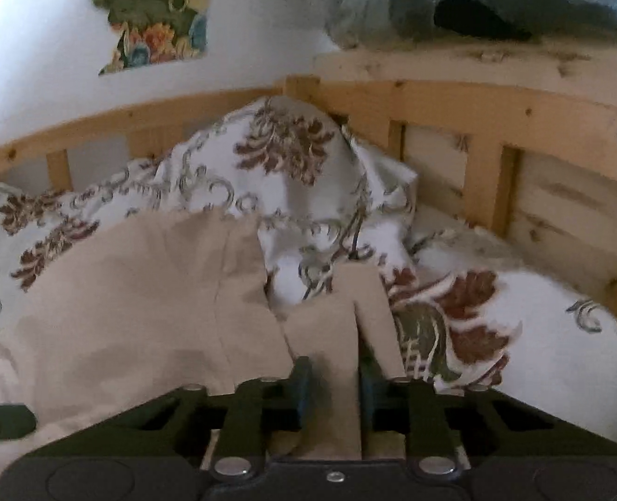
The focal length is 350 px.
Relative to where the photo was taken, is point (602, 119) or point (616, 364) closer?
point (616, 364)

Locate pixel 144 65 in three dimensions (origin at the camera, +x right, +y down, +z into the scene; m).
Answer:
(-0.357, -0.404, 0.617)

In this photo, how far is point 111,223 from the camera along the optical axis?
1.455 feet

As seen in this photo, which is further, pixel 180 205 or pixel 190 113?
pixel 190 113

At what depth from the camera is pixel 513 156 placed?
28.2 centimetres

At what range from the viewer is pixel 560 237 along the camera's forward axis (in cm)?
26.2

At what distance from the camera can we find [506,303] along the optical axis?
0.158 meters

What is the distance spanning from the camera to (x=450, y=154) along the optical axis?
37.5 centimetres

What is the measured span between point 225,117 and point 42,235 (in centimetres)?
38.2

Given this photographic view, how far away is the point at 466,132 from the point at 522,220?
0.105 m

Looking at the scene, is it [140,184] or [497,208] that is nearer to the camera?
[497,208]

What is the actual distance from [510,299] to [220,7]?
2.593 ft

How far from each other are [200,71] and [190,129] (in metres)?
0.149

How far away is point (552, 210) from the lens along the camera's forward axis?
266 millimetres

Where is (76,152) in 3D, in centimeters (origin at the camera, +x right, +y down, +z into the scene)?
(-48.2, -21.2, 58.8)

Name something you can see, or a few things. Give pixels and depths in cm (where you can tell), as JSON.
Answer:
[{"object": "bedsheet", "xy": [284, 146], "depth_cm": 48.3}, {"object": "beige garment", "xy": [121, 314]}]

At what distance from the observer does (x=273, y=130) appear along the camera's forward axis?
509 millimetres

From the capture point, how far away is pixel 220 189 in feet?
1.466
